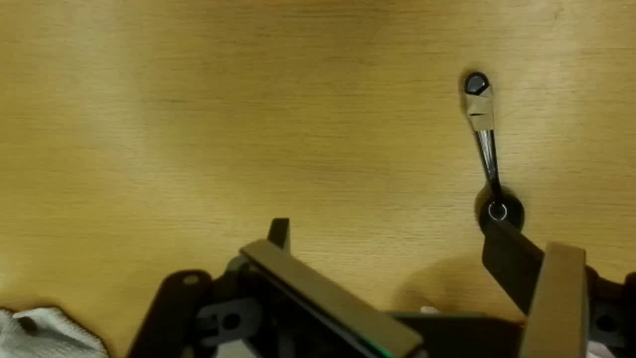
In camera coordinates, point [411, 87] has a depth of 27.2 centimeters.
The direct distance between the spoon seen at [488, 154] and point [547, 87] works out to 6.0 centimeters.
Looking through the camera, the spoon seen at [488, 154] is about 28.0 centimeters away.
